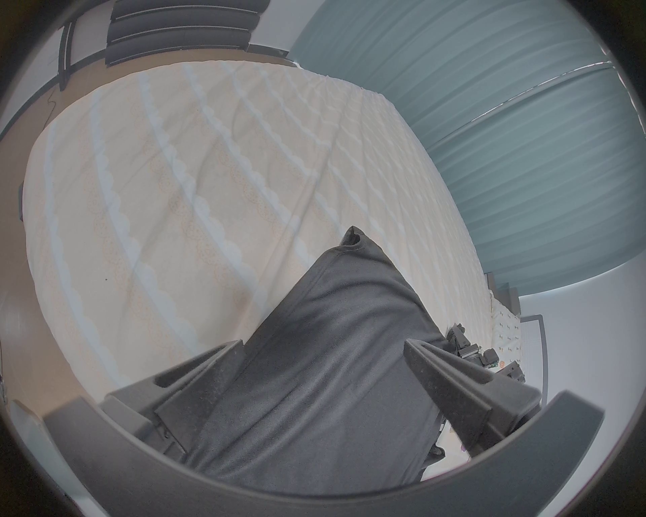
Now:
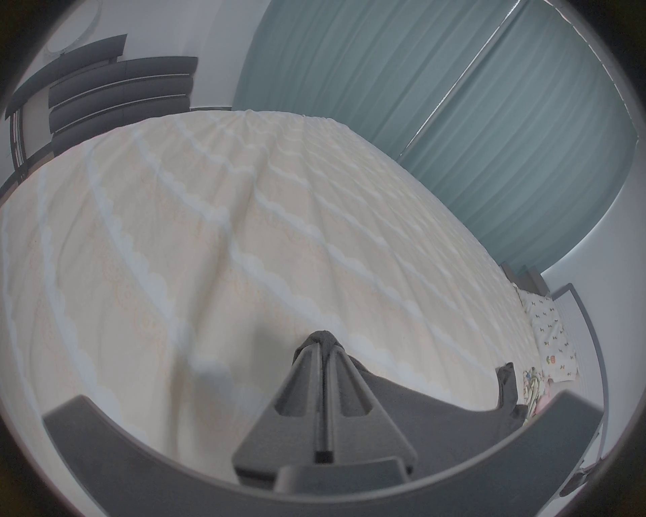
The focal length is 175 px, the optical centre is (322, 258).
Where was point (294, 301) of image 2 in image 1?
[350, 191]
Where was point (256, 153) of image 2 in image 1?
[335, 114]
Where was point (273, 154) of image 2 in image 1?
[343, 118]
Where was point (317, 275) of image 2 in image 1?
[360, 187]
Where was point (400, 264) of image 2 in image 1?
[400, 207]
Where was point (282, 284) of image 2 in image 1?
[346, 183]
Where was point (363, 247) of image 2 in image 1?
[383, 188]
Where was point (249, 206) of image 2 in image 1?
[334, 145]
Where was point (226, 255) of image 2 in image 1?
[326, 162]
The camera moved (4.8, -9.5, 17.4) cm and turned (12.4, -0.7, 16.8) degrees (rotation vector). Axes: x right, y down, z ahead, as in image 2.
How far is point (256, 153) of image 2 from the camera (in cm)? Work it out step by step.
Same point in image 1: (335, 114)
Lens distortion: too large to triangulate
Depth ≈ 23.9 cm
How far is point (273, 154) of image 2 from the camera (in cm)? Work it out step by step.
Same point in image 1: (343, 118)
Lens distortion: too large to triangulate
Depth ≈ 26.0 cm
